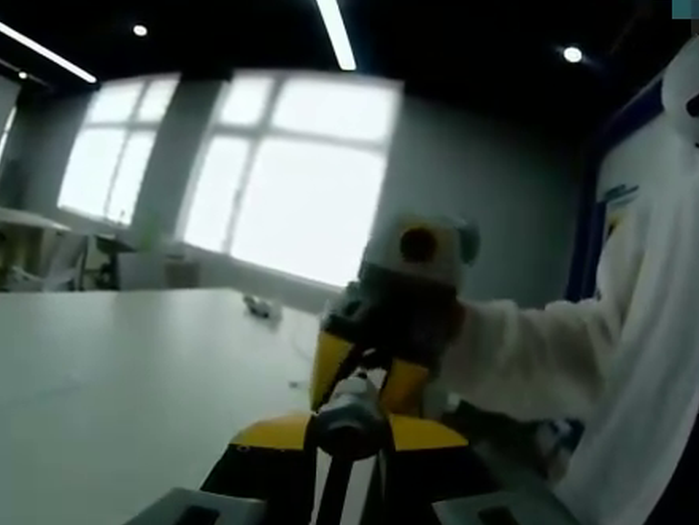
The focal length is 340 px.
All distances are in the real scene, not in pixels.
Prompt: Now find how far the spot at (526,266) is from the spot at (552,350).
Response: 2211 millimeters or so.

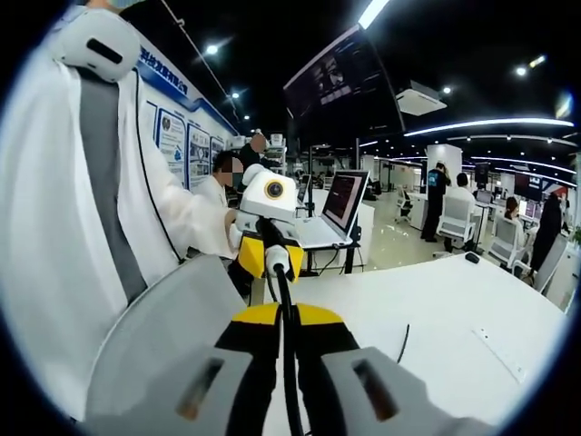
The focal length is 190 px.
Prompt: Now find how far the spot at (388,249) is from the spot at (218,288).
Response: 2838 millimeters or so.

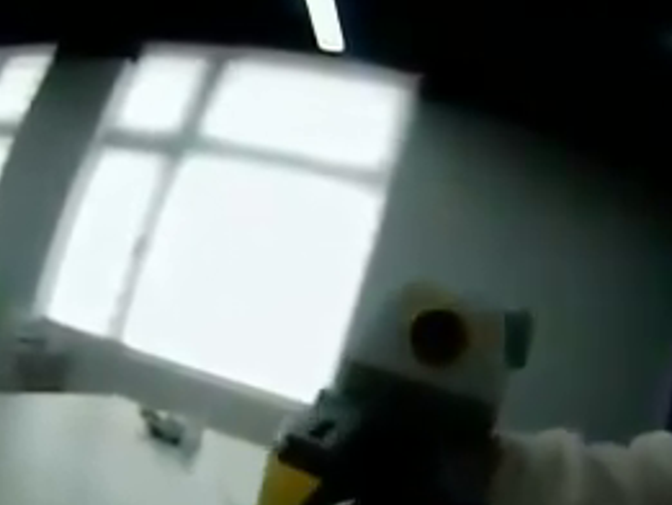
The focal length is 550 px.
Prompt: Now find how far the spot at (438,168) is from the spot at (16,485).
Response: 2213 millimeters or so.

